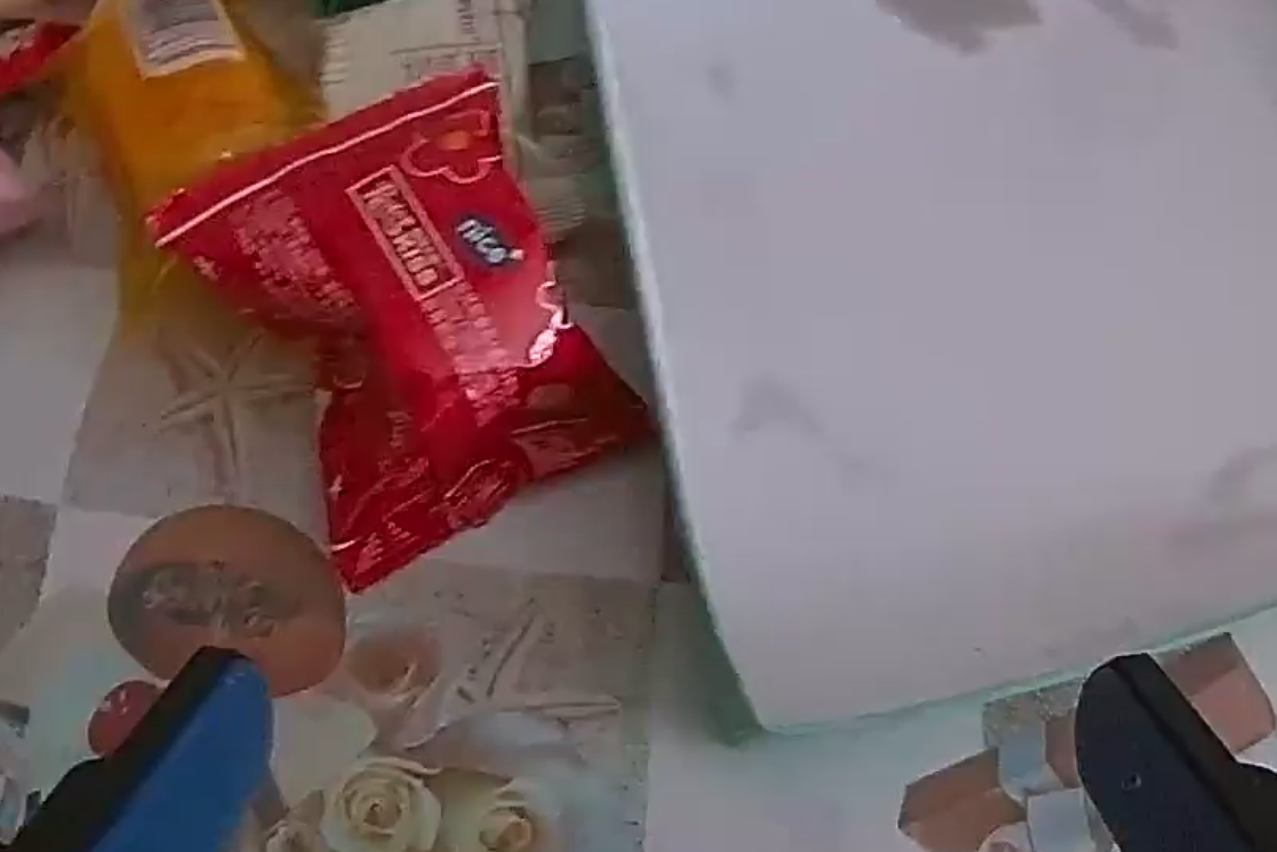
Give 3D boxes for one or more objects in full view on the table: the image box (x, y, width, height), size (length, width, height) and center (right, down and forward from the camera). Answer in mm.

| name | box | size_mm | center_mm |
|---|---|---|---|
| red snack bag | [147, 73, 506, 517] | [76, 70, 44] | [-47, -20, 185] |

